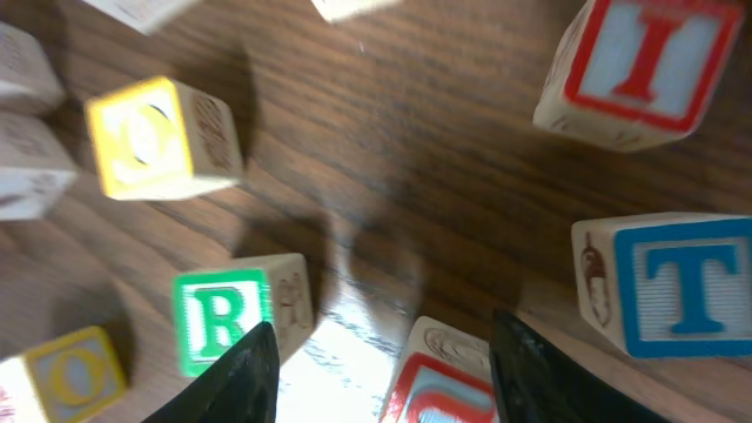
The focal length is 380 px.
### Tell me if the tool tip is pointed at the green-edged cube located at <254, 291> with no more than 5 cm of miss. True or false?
true

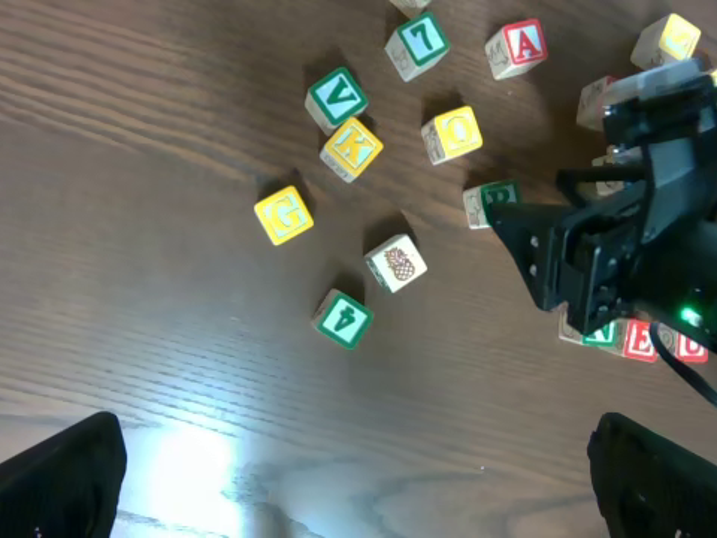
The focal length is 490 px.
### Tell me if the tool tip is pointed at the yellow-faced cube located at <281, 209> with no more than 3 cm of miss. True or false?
false

